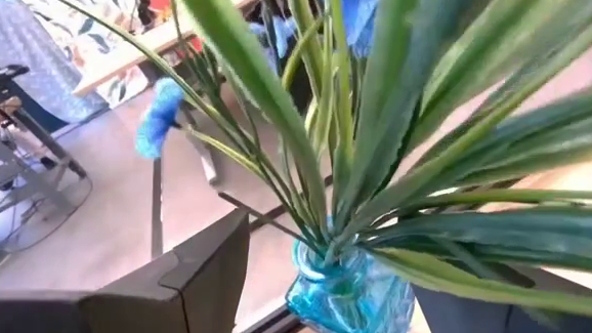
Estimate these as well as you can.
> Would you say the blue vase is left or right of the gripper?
right
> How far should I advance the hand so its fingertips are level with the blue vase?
~46mm
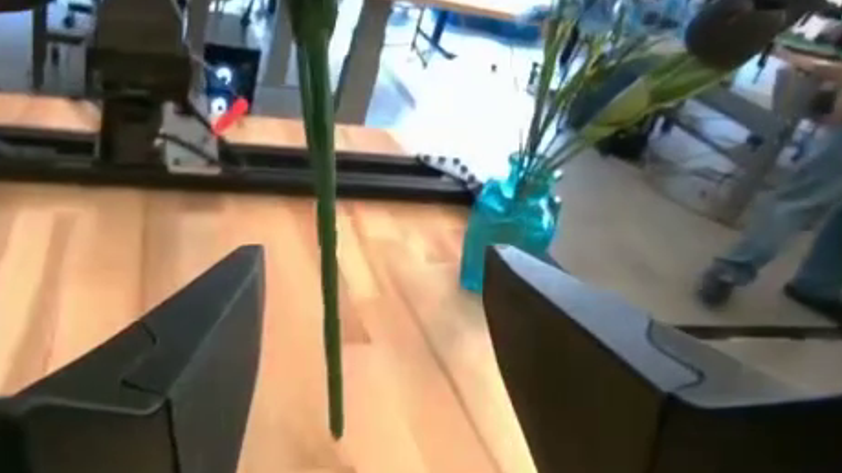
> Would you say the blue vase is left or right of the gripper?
right
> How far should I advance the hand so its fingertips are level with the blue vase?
~350mm
